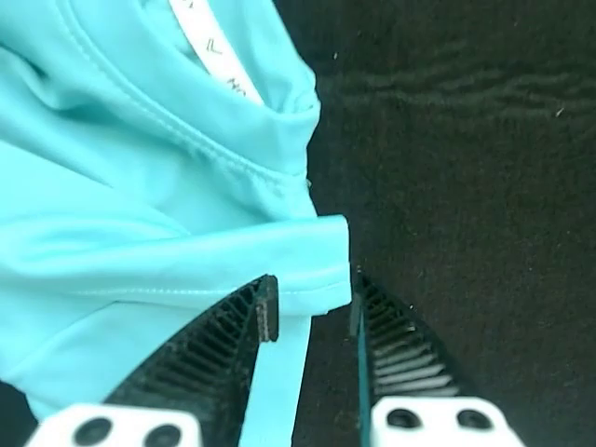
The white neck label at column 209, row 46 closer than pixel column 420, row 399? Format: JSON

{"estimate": false}

